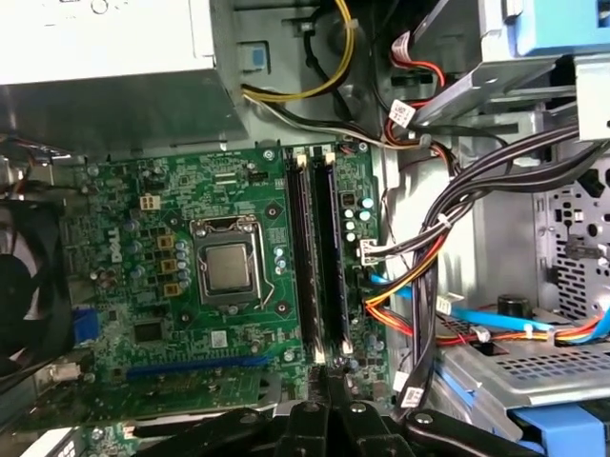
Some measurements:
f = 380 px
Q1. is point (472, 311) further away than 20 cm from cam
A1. Yes.

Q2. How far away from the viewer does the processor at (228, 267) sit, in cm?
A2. 28.5 cm.

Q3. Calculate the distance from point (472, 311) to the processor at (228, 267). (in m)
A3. 0.179 m.

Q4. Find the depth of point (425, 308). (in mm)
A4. 246 mm.

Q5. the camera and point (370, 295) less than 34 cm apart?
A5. Yes.

